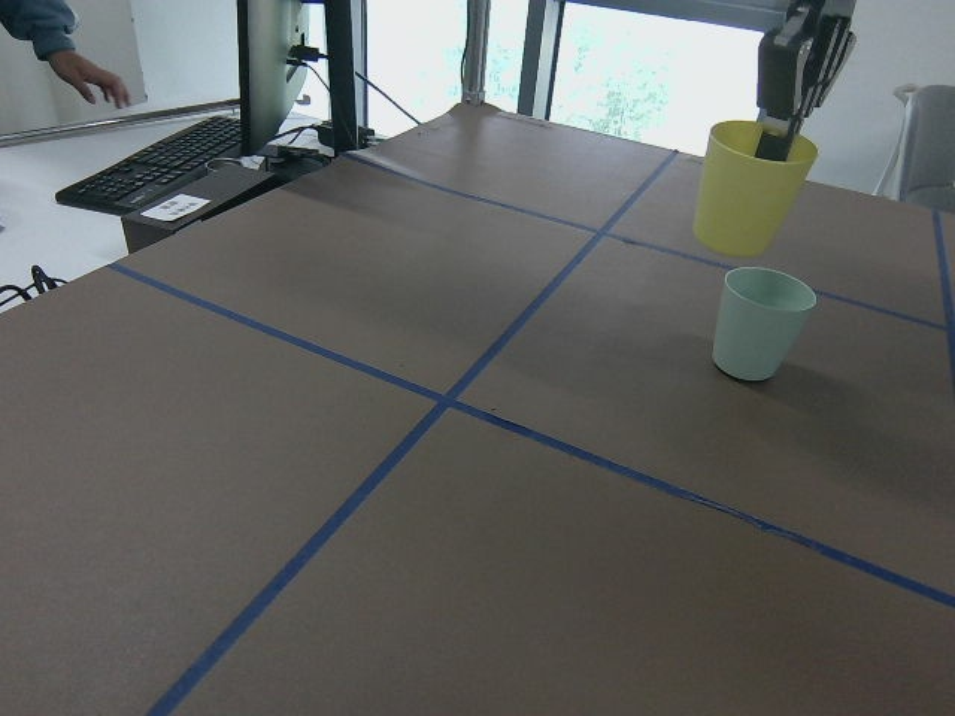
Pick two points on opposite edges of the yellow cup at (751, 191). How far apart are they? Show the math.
Real span ≈ 7.1 cm
Opposite edges: (701, 176), (791, 204)
Span in pixels = √((791 - 701)² + (204 - 176)²) = 94 px
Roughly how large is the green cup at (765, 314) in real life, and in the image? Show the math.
Real span ≈ 10.2 cm
Opposite edges: (755, 379), (773, 270)
Span in pixels = √((773 - 755)² + (379 - 270)²) = 110 px
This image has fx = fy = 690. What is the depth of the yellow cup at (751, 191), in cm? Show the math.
Distance from the camera = focal length · real span / span in pixels = 690 · 7.1 / 94 = 52.1 cm
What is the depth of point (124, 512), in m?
0.45
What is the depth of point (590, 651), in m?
0.40
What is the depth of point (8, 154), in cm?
115.3
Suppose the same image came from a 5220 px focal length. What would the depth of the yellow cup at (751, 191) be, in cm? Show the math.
Distance from the camera = focal length · real span / span in pixels = 5220 · 7.1 / 94 = 394.3 cm
